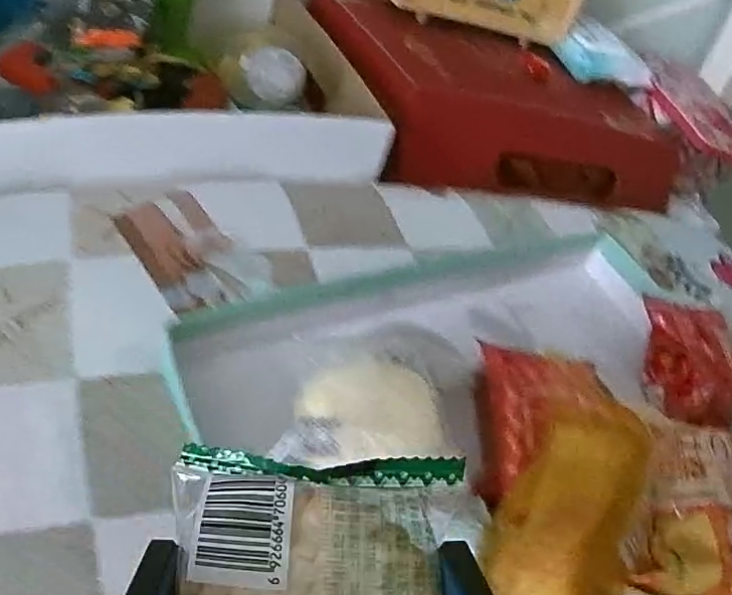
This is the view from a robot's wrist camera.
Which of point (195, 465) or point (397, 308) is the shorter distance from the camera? point (195, 465)
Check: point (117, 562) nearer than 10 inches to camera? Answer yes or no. yes
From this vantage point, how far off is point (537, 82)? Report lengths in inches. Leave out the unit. 21.5
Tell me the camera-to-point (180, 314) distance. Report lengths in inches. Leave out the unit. 10.9
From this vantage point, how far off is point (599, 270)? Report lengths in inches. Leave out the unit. 15.5
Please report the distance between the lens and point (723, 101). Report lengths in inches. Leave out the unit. 29.4
